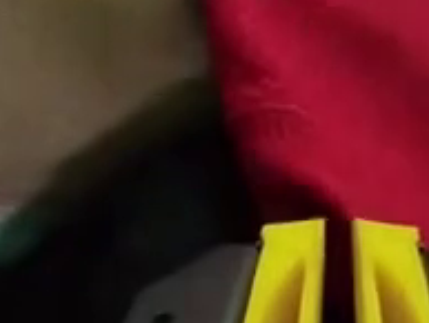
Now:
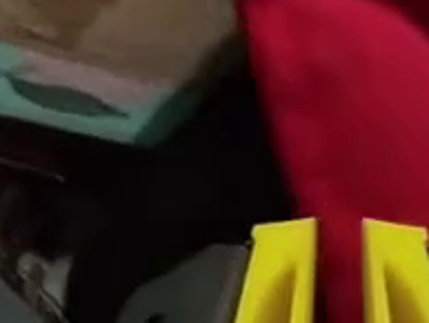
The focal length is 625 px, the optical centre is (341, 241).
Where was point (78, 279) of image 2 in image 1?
out of view
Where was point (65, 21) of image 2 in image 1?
out of view
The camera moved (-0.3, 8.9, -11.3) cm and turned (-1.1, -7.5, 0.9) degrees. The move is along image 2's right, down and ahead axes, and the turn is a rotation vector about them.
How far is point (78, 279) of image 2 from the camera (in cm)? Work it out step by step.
Same point in image 1: out of view, so can't triangulate
Estimated depth: about 61.5 cm
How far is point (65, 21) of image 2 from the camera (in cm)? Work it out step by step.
Same point in image 1: out of view, so can't triangulate
Estimated depth: about 35.2 cm
